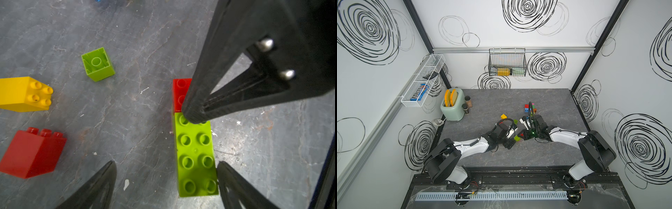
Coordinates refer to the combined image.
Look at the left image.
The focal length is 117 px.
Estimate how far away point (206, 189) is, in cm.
8.9
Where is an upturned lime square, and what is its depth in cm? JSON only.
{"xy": [98, 62], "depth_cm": 16.6}
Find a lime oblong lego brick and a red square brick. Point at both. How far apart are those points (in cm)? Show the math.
Lime oblong lego brick: pixel (195, 155), depth ≈ 9.7 cm
Red square brick: pixel (178, 94), depth ≈ 11.3 cm
Gap in the image plane ≈ 5.0 cm
Depth gap = 11.3 − 9.7 = 1.6 cm
Distance = √(gap in the image plane² + depth gap²) = √(5.0² + 1.6²) = 5.2 cm
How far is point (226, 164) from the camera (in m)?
0.086
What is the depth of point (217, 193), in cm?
9.0
